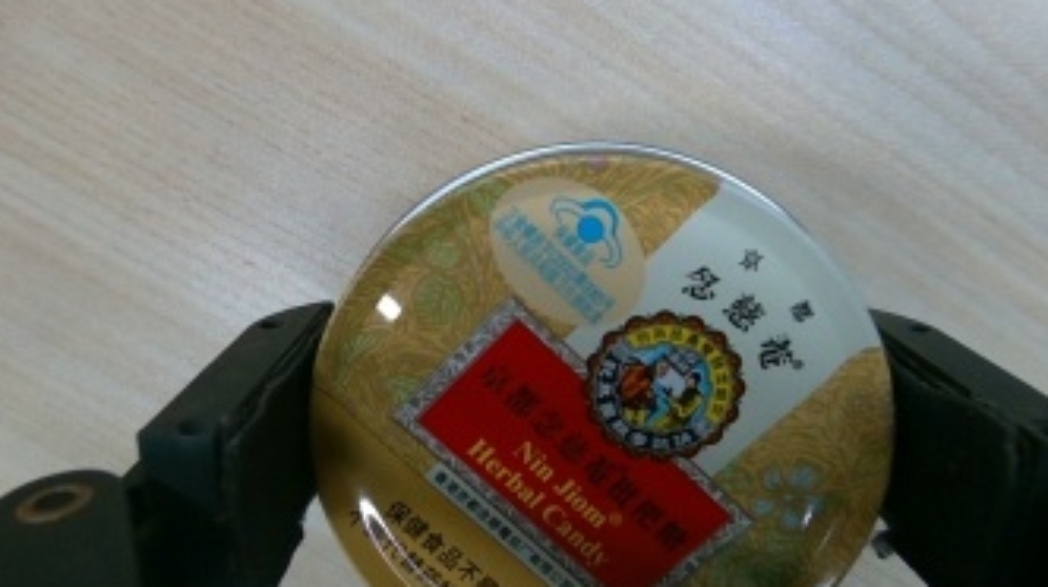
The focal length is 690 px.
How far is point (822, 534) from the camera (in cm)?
7.4
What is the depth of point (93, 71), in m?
0.110
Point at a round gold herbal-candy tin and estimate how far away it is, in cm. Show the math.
Position in the image: (604, 408)
Endpoints: (314, 411), (891, 411)
Size in pixels = 891 − 314 = 577 px
Real size ≈ 6.2 cm
Depth = focal length × real size ÷ size in pixels = 690 × 6.2 ÷ 577 = 7.4 cm
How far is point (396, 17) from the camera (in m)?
0.106
